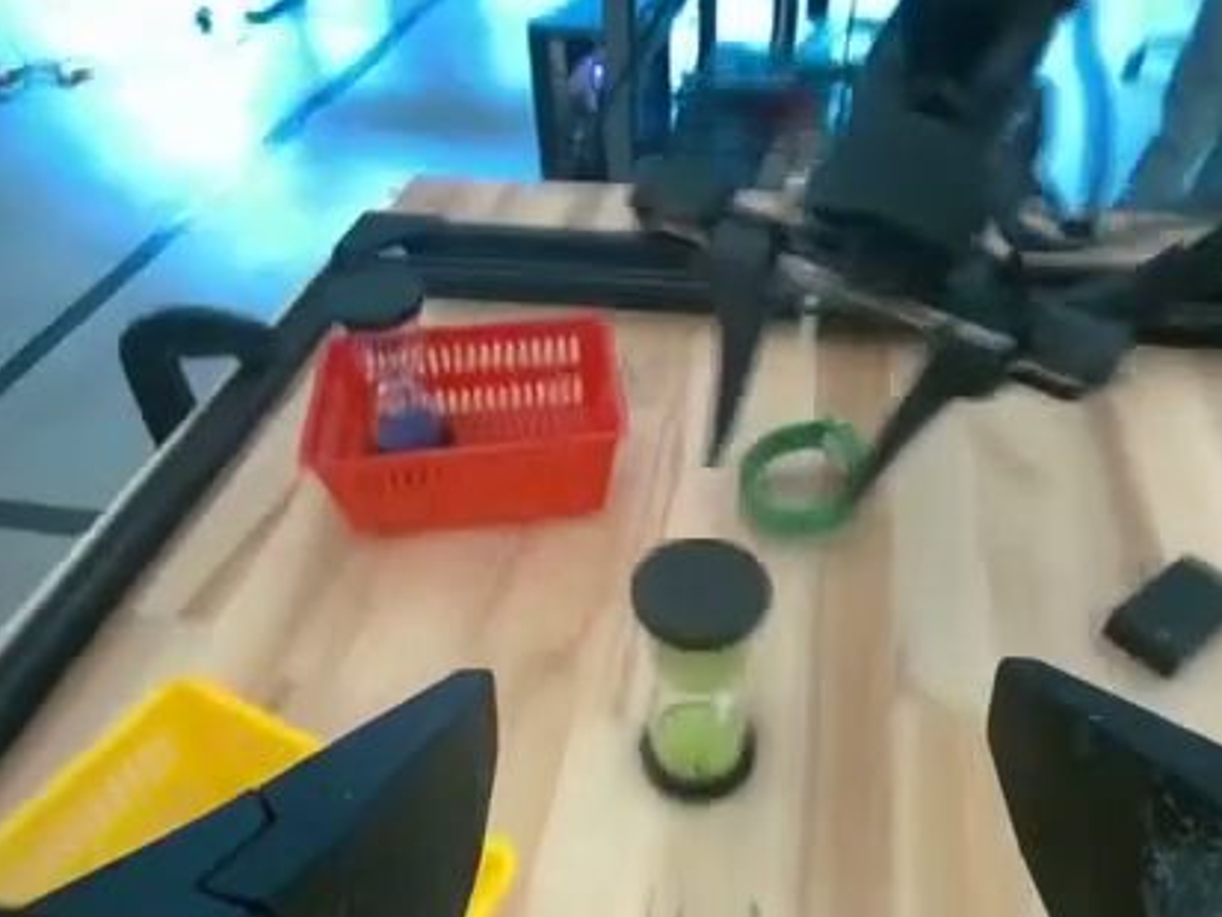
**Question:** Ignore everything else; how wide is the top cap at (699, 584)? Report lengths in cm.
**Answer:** 4.6

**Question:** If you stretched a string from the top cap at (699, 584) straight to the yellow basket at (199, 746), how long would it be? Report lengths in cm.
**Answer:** 19.7

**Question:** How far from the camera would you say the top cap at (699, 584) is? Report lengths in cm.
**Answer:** 31.9

